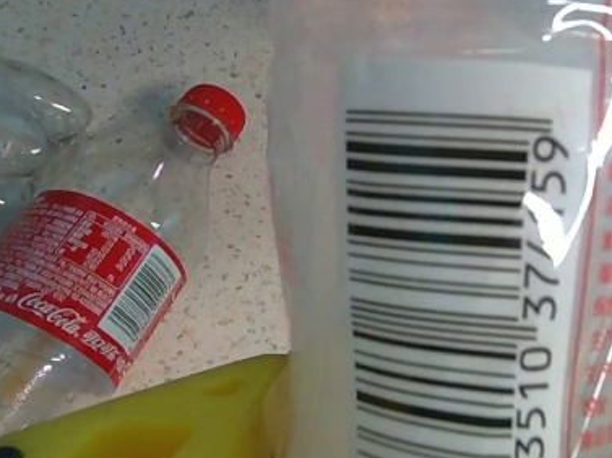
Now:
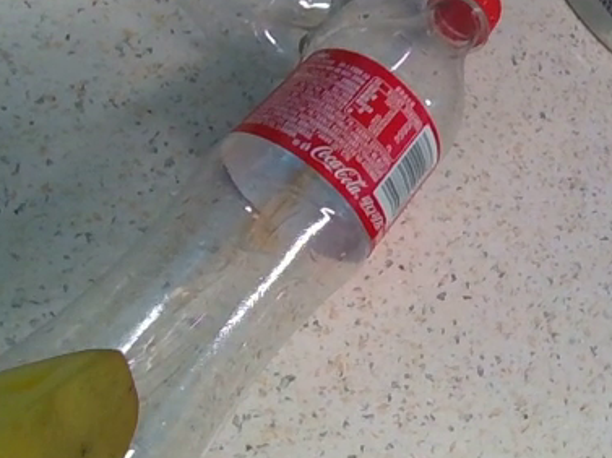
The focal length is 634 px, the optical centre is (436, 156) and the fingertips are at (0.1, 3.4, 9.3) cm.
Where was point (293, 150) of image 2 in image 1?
out of view
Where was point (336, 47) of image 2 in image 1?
[54, 188]
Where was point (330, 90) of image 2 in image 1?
[40, 234]
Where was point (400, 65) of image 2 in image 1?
[126, 191]
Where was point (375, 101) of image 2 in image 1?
[90, 235]
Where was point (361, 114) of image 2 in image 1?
[74, 252]
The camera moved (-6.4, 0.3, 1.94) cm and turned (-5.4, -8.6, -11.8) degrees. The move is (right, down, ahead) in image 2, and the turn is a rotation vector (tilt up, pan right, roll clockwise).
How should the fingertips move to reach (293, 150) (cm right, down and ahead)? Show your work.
Same point in image 1: out of view, so can't triangulate
Depth by eye ≈ 18.9 cm
Right of the camera = (x − centre x) × depth / focal length = (293 − 436) × 18.9 / 634 = -4.3 cm
Down from the camera = (y − centre y) × depth / focal length = (150 − 156) × 18.9 / 634 = -0.2 cm
Offset = (right, down, depth) − fingertips = (-4.3, -0.2, 18.9) − (0.1, 3.4, 9.3) = (-4.4, -3.6, 9.6) cm
Is that point where the fingertips would close? no
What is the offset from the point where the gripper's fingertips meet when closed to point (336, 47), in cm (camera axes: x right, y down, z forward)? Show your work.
Same point in image 1: (54, 188)
Lens distortion: small
With the camera's turn undone = (54, 188) rotated by (5.4, 8.6, 11.8) degrees = (179, 64)
Disparity in x = 179 − 336 = -157 px
Pixels from centre = 179 − 436 = -257 px
Depth = (focal length × move right − pixels from centre × move ahead) / disparity = (634 × (-6.4) − (-257) × 1.94) / (-157) = (-4057.6 − (-498.58)) / (-157) = -3559.02 / (-157) = 22.7 cm
Right of the camera = (x − centre x) × depth / focal length = (336 − 436) × 22.7 / 634 = -3.6 cm
Down from the camera = (y − centre y) × depth / focal length = (47 − 156) × 22.7 / 634 = -3.9 cm
Offset = (right, down, depth) − fingertips = (-3.6, -3.9, 22.7) − (0.1, 3.4, 9.3) = (-3.7, -7.3, 13.4) cm
Is that point where the fingertips would close? no
